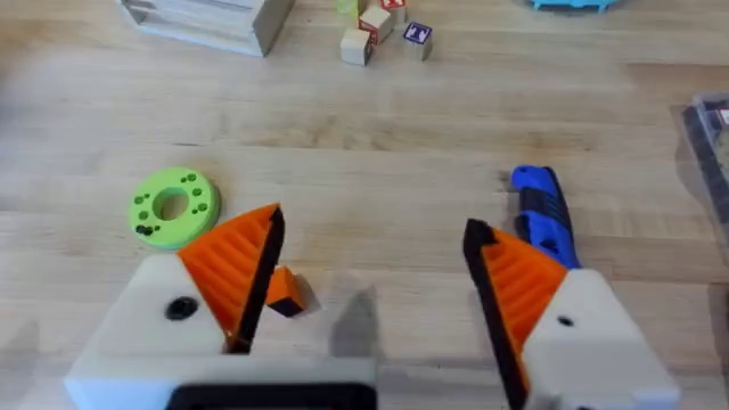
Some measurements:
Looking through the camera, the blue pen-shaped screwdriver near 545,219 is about 40.0 centimeters away.
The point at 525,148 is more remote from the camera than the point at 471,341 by 7.9 centimeters.
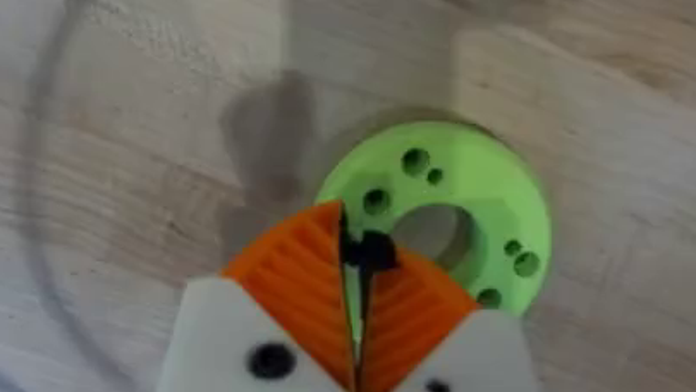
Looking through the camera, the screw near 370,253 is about 18.4 centimeters away.
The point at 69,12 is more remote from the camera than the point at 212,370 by 6.5 centimeters.
